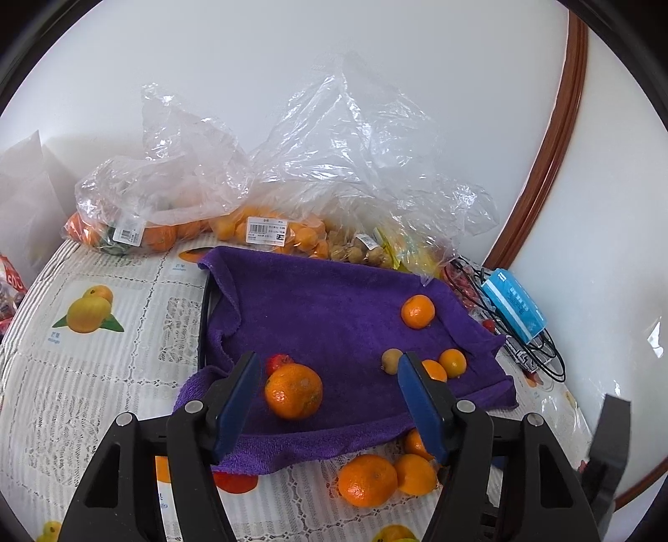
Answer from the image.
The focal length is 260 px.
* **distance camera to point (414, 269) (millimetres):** 358
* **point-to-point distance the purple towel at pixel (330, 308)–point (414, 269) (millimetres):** 148
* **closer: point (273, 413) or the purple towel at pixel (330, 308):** point (273, 413)
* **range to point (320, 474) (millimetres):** 151
